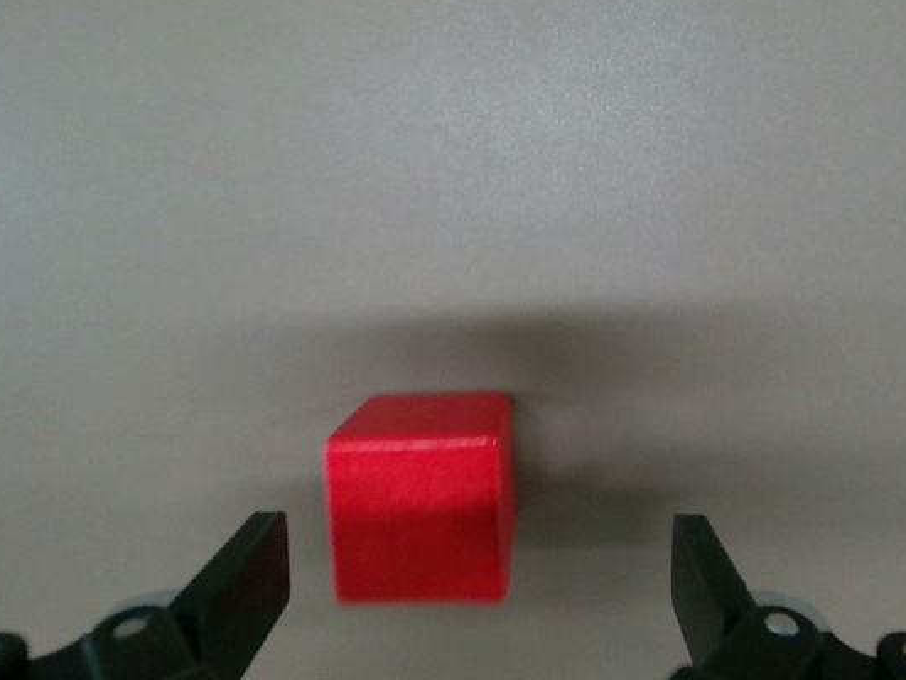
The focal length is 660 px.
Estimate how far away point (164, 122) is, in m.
0.218
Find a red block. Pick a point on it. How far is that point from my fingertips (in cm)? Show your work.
Where the fingertips would meet: at (482, 529), depth ≈ 16.4 cm
Red block: at (419, 468), depth ≈ 18.2 cm
Ahead = object depth - fingertip depth = 18.2 - 16.4 = 1.8 cm
Right of the fingertips ≈ -1.9 cm
Down from the fingertips ≈ -1.1 cm
Straight-line distance = sqrt(ahead^2 + right^2 + down^2) = sqrt(1.8^2 + (-1.9)^2 + (-1.1)^2) = 2.8 cm
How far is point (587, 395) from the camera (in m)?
0.223
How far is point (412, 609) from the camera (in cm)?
23.1
